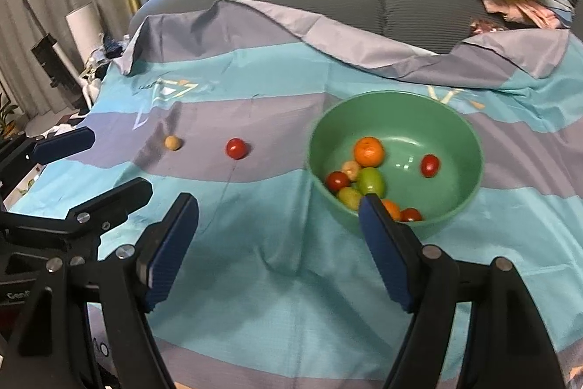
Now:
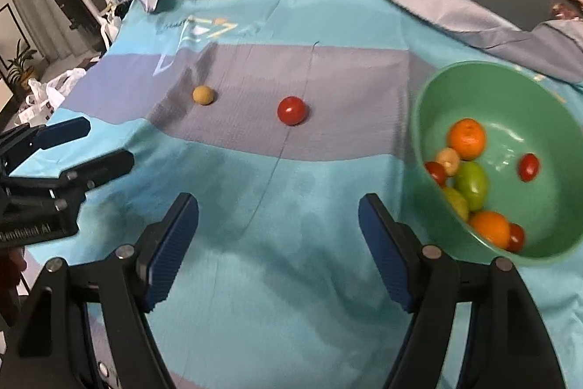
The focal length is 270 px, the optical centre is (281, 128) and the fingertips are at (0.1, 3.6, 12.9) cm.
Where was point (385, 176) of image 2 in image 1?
[298, 185]
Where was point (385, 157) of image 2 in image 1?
[298, 172]
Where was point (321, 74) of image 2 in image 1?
[258, 119]
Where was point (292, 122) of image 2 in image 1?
[236, 157]
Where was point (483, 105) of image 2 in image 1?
[383, 124]
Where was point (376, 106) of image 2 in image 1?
[296, 138]
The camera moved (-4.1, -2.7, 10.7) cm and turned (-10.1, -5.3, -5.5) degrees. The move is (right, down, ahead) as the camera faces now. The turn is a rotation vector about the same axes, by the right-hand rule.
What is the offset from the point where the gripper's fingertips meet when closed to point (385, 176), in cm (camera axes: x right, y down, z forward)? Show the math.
Match in image 1: (298, 185)
Lens distortion: too large to triangulate
Depth ≈ 20.9 cm
Right of the camera ≈ 8.6 cm
Down from the camera ≈ 3.9 cm
From the fingertips = (right, down, depth) - fingertips = (8.6, 3.9, 20.9) - (0.1, 3.6, 12.9) = (8.5, 0.3, 8.0) cm
Between the fingers? no
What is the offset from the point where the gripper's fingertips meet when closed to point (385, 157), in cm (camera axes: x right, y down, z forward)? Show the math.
Match in image 1: (298, 172)
Lens distortion: too large to triangulate
Depth ≈ 22.0 cm
Right of the camera ≈ 8.9 cm
Down from the camera ≈ 2.5 cm
From the fingertips = (right, down, depth) - fingertips = (8.9, 2.5, 22.0) - (0.1, 3.6, 12.9) = (8.8, -1.1, 9.1) cm
Between the fingers? no
